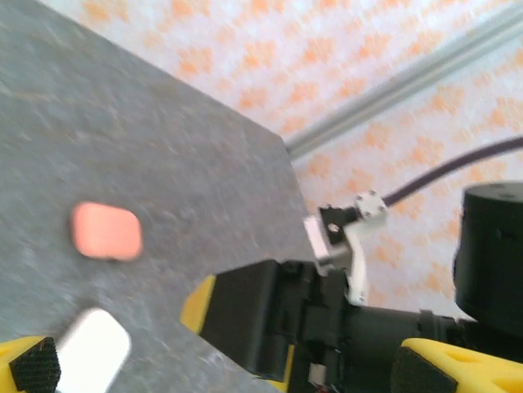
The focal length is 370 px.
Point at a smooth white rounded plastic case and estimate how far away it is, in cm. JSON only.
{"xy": [93, 349], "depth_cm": 24.8}
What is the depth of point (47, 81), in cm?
33.3
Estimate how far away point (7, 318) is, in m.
0.231
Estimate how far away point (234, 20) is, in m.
0.452
